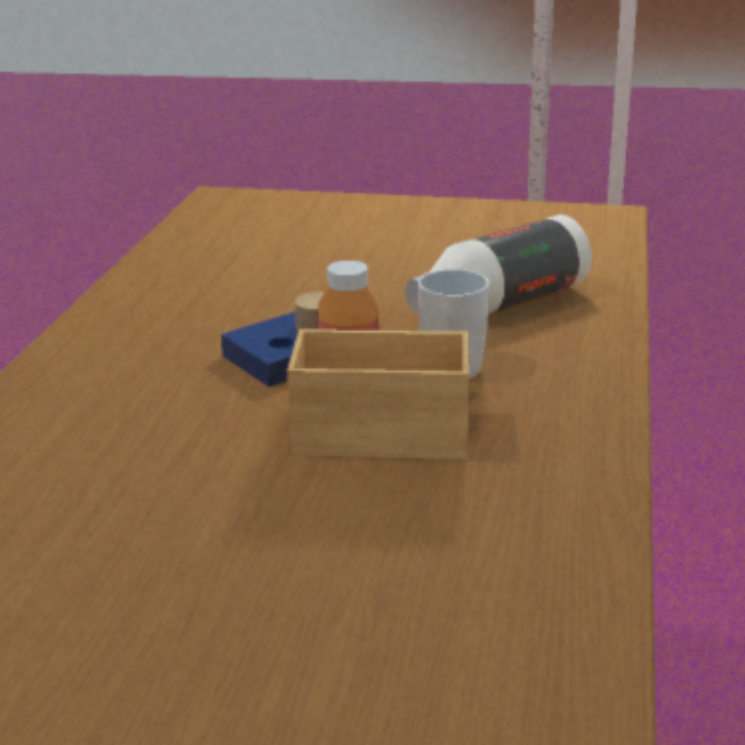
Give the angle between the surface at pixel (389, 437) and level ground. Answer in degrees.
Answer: Roughly 90 degrees.
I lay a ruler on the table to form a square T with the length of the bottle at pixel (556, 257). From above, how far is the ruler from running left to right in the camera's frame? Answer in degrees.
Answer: Roughly 55 degrees.
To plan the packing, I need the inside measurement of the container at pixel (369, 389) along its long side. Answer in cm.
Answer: Roughly 11.6 cm.
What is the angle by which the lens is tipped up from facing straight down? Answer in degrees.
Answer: Roughly 63 degrees.
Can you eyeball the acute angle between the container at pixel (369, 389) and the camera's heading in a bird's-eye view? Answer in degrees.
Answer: Roughly 86 degrees.
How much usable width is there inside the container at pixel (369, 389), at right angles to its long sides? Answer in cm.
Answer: Roughly 6.0 cm.
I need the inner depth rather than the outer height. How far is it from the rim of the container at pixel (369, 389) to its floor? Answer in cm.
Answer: Roughly 6.3 cm.
